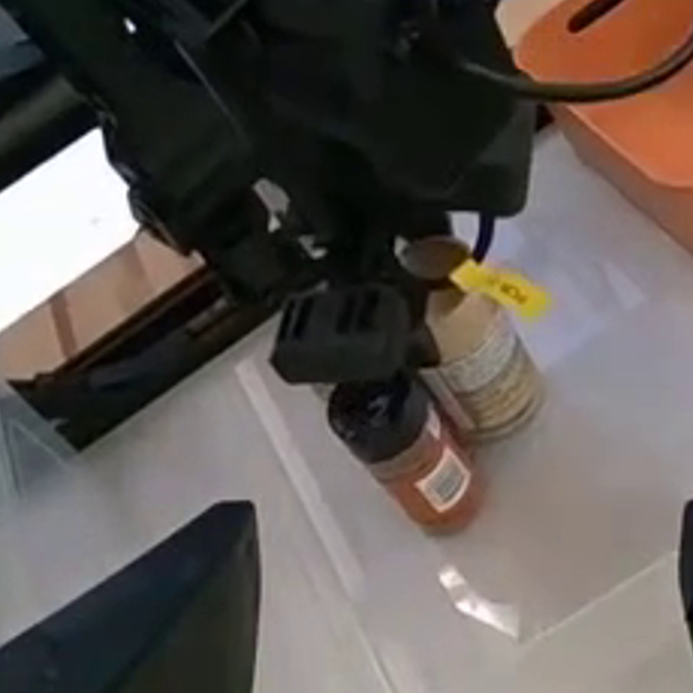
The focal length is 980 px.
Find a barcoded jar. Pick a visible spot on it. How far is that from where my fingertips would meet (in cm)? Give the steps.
Where the fingertips would meet: pixel (483, 537), depth ≈ 10.9 cm
Barcoded jar: pixel (393, 432), depth ≈ 46.6 cm
Ahead = object depth - fingertip depth = 46.6 - 10.9 = 35.7 cm
Right of the fingertips ≈ -0.8 cm
Down from the fingertips ≈ 1.1 cm
Distance = sqrt(ahead^2 + right^2 + down^2) = sqrt(35.7^2 + (-0.8)^2 + 1.1^2) = 35.7 cm
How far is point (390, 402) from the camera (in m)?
0.47
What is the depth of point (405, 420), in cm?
46.6
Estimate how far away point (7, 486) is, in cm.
48.5
